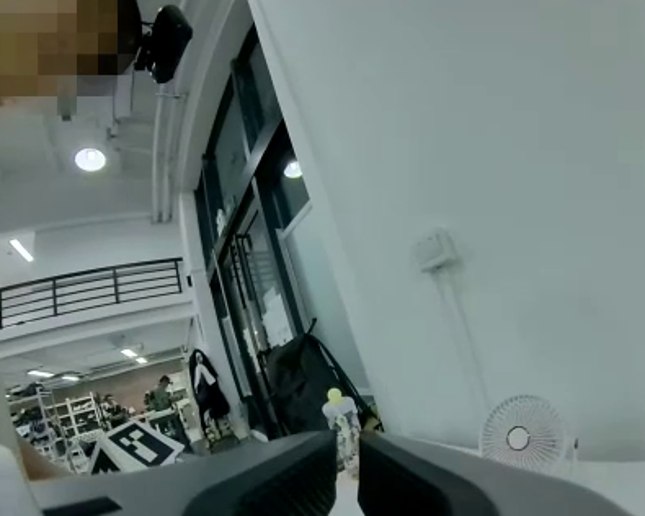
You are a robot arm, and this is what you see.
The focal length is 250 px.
The depth of the point at x=167, y=351 is 4.43 m.
The z-distance from the camera to the point at x=219, y=131 is 3.74 m.
The depth at the point at x=415, y=102 is 0.59 m.
From where the picture was taken, the point at x=288, y=371 is about 0.76 m away.
By my estimate, the point at x=206, y=307 is 3.92 m from the camera.
The distance between the camera and the point at x=217, y=284 comes out to 3.83 m.
The range from the camera to the point at x=229, y=95 is 3.31 m.
